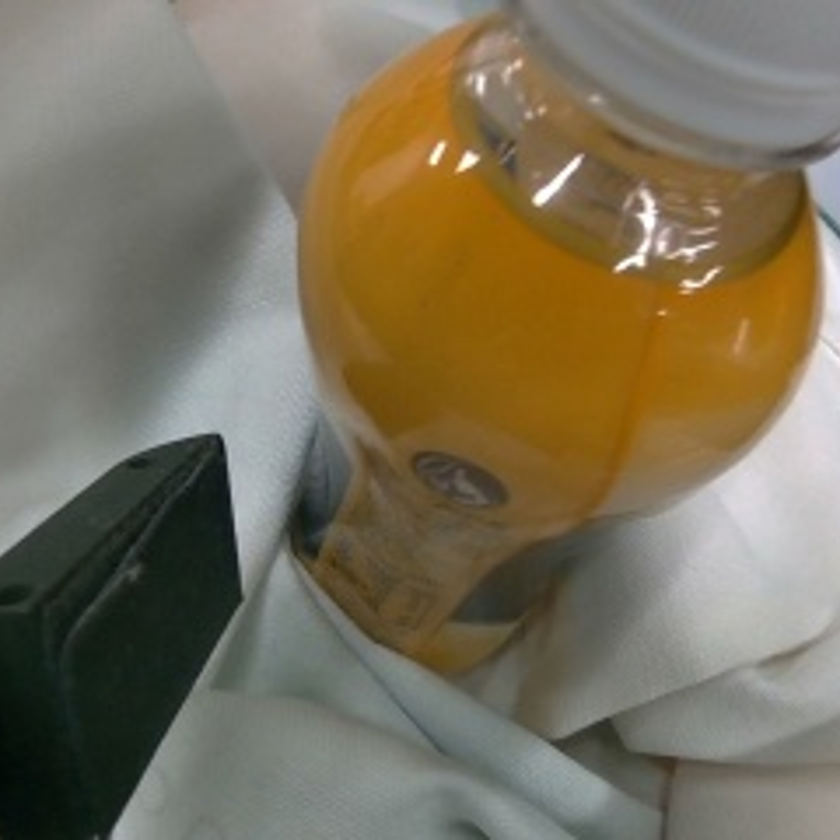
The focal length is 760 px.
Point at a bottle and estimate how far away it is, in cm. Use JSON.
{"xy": [561, 253], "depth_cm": 6.6}
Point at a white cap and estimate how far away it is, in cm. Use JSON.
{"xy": [750, 71], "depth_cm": 5.2}
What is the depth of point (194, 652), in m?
0.080
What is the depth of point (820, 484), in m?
0.180
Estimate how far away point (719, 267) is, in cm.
6.8
